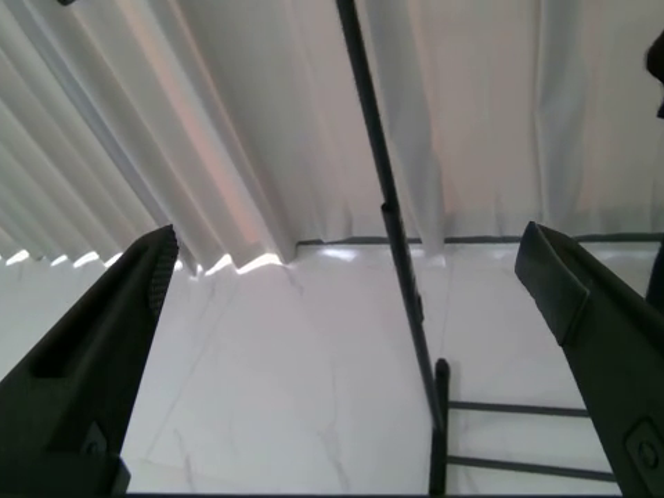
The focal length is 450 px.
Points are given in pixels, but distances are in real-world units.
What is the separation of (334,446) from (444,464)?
0.29m

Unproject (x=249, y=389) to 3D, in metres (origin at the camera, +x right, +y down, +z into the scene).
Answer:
(-0.259, 0.443, 1.390)

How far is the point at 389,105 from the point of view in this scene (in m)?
1.30

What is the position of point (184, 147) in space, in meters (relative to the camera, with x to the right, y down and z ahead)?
(-0.502, -0.346, 1.501)

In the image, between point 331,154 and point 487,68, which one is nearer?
point 487,68

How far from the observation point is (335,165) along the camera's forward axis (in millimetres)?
1536

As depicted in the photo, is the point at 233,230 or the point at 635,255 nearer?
the point at 635,255

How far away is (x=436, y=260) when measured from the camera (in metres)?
1.58

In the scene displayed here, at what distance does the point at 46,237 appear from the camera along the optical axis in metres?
2.07

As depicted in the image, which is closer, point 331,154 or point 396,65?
point 396,65

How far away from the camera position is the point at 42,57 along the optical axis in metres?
1.31

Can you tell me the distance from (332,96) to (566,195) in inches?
30.08

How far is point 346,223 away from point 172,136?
694 mm

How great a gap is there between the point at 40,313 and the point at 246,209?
43.78 inches

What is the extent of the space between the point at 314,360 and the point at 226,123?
0.80m

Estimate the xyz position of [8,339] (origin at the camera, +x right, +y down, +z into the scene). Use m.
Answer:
(-1.392, 0.391, 1.844)

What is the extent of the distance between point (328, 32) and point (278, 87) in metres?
0.24

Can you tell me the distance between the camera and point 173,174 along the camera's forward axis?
1595mm

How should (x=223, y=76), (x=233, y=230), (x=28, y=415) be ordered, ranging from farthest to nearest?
1. (x=233, y=230)
2. (x=223, y=76)
3. (x=28, y=415)

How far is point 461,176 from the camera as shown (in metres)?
1.47

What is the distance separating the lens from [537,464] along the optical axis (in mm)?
1045

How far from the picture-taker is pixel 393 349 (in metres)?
1.37

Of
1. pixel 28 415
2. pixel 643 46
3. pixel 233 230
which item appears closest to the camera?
pixel 28 415
